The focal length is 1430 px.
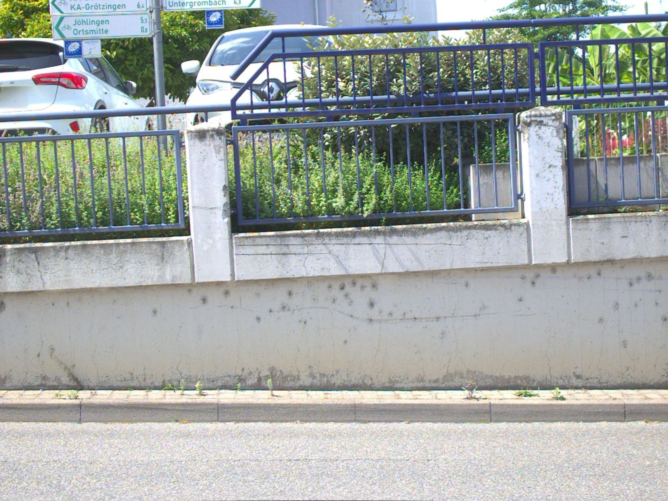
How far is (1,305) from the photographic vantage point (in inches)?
426

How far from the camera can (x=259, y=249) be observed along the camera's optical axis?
10.8 m

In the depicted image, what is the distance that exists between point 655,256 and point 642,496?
3.24m

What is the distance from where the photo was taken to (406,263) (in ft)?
35.4

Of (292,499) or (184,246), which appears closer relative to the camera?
(292,499)

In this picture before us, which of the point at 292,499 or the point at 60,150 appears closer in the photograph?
the point at 292,499

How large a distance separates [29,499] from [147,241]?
3733 millimetres

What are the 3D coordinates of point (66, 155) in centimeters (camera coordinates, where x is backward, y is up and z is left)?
(-1198, 79, 225)

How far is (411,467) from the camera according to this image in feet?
28.9

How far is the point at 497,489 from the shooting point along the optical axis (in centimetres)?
814

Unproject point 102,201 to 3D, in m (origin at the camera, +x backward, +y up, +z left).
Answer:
(-10.98, 0.37, 1.78)

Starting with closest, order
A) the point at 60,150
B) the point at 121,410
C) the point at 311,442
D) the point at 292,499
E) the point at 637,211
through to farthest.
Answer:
the point at 292,499 → the point at 311,442 → the point at 121,410 → the point at 637,211 → the point at 60,150

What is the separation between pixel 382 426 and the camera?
10.4 m

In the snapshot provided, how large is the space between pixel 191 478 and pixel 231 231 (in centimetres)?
278

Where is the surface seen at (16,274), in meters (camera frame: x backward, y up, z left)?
(-10.70, -0.18, 2.38)

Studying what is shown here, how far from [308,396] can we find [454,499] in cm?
306

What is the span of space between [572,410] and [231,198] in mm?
2959

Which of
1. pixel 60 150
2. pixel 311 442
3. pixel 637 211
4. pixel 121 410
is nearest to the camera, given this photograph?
pixel 311 442

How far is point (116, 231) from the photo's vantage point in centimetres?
1093

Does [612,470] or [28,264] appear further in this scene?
[28,264]

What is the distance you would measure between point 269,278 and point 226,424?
1.15 metres

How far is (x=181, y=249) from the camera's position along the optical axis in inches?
422

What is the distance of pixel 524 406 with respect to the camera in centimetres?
1058
